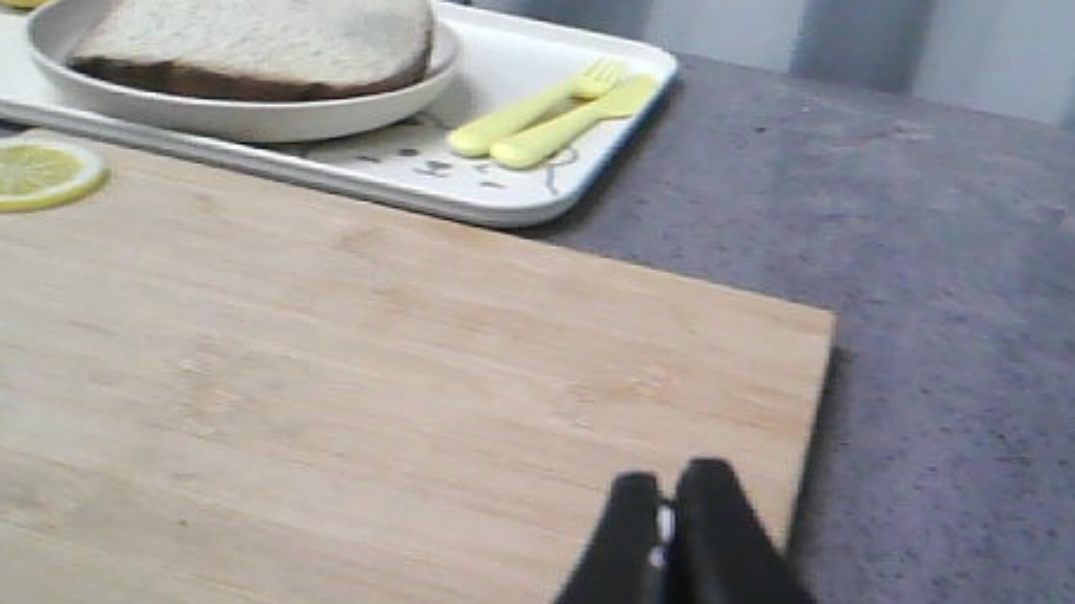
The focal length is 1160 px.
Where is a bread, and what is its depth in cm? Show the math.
Location: (230, 24)
Edges: (115, 6), (427, 54)
Span in pixels = √((427 - 115)² + (54 - 6)²) = 316 px
Real span ≈ 13.5 cm
Distance from the camera = focal length · real span / span in pixels = 1160 · 13.5 / 316 = 49.6 cm
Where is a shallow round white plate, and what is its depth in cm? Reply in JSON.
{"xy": [261, 121], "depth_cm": 48.8}
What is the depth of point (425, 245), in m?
0.422
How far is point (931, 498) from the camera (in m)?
0.353
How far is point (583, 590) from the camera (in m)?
0.088
